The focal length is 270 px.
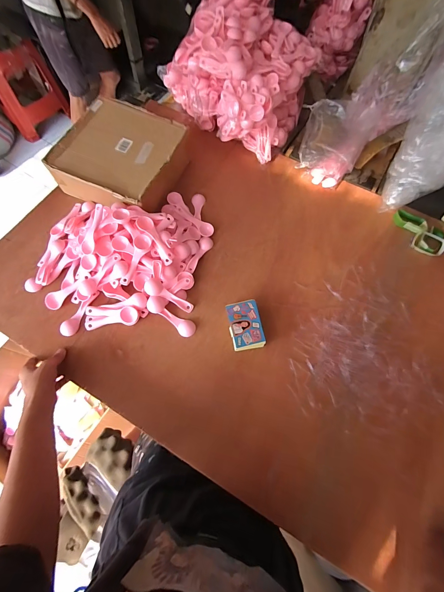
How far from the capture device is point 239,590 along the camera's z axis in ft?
0.948

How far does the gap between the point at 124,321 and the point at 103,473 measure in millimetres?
472

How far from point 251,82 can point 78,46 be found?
1421 mm

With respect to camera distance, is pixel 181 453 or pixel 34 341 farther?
pixel 34 341

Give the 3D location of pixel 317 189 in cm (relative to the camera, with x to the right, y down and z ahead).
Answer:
(26.3, -29.4, 74.5)

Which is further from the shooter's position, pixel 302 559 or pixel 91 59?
pixel 91 59

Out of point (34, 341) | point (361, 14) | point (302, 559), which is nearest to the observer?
point (34, 341)

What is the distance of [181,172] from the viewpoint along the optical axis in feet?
2.443

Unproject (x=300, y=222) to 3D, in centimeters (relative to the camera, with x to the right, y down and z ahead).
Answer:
(20.4, -19.1, 70.2)

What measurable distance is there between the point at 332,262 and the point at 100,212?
0.547 metres

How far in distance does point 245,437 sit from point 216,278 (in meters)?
0.338

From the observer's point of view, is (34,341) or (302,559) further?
(302,559)

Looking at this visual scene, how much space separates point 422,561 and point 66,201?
3.502 ft

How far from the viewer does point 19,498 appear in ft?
1.235

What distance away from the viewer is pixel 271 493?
0.482 m

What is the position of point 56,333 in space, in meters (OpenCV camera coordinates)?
(-0.353, 0.080, 0.577)

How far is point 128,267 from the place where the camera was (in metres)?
0.582

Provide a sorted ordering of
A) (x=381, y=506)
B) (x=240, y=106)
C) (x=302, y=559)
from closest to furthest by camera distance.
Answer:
1. (x=381, y=506)
2. (x=240, y=106)
3. (x=302, y=559)

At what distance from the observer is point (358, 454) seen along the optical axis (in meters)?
0.502

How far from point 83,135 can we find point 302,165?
1.842 feet

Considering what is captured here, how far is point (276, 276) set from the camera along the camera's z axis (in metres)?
0.638

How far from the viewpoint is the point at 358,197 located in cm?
73.7

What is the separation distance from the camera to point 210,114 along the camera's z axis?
0.780 meters
